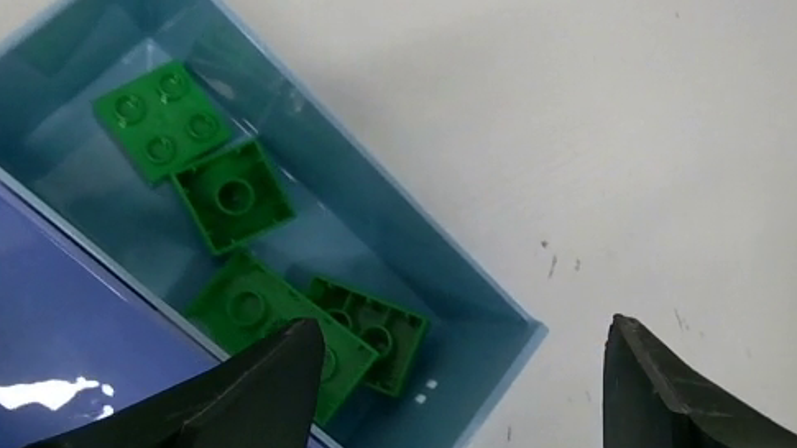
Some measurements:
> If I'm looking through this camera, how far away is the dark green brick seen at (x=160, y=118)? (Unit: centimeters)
21.5 centimeters.
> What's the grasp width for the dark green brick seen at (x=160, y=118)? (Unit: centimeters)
Around 3.2 centimeters, I'd say.
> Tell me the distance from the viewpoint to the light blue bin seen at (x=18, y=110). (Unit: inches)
Around 7.5 inches.
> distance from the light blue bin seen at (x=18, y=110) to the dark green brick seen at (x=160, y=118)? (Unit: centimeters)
Somewhere around 4.0 centimeters.
